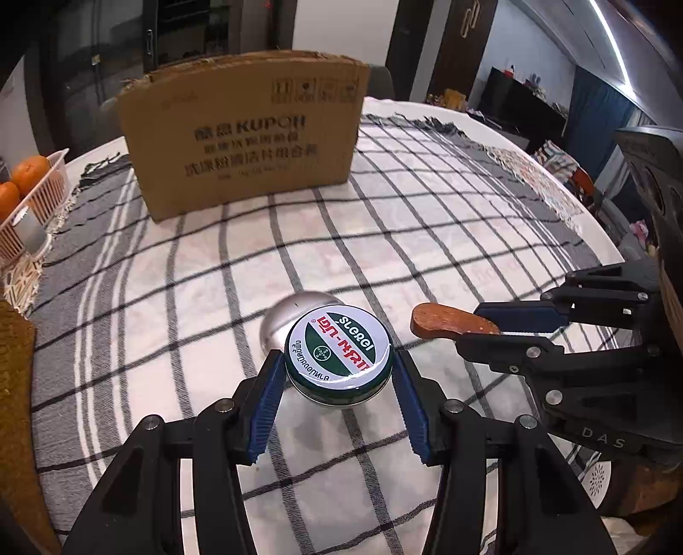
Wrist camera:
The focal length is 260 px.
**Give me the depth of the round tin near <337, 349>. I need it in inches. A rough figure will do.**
~4 inches

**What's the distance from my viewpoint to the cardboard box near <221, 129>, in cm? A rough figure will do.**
~18 centimeters

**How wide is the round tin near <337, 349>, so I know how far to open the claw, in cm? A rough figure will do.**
~5 centimeters

